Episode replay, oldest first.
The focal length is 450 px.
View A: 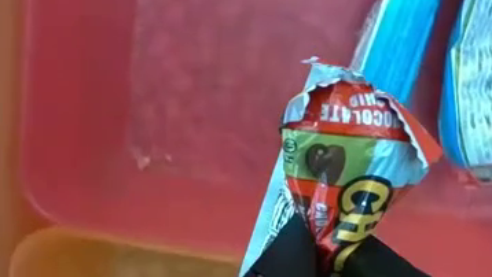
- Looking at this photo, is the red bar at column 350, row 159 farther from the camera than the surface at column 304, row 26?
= No.
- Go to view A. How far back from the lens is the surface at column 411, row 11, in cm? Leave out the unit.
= 17.2
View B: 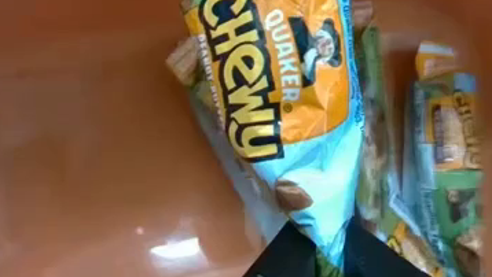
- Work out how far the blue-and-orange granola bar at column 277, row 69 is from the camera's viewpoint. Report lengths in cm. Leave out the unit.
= 8.2
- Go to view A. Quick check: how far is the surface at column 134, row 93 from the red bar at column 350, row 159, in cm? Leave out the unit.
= 14.1
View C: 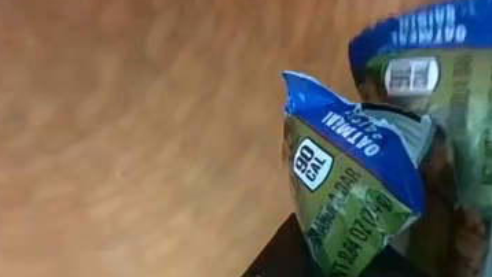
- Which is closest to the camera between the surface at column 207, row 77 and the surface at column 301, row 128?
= surface at column 301, row 128
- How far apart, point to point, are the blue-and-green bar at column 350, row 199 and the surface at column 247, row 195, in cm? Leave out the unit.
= 4.8
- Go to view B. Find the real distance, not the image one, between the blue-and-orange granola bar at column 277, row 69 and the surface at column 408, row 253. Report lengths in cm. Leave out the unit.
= 11.6
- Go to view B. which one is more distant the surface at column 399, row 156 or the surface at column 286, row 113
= surface at column 399, row 156
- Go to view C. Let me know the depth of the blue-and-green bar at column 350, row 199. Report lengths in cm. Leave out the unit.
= 7.7
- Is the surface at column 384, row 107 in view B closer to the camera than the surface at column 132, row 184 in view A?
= Yes.
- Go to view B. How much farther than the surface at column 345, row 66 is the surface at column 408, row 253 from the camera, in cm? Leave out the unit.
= 8.1
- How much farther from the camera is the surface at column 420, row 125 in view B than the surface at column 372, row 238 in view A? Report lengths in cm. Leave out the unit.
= 8.7
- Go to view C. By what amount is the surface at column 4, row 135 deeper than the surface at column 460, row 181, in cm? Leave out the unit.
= 4.3
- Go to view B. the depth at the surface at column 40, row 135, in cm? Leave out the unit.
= 16.1
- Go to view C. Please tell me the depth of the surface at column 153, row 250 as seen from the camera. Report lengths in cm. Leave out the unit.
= 12.9
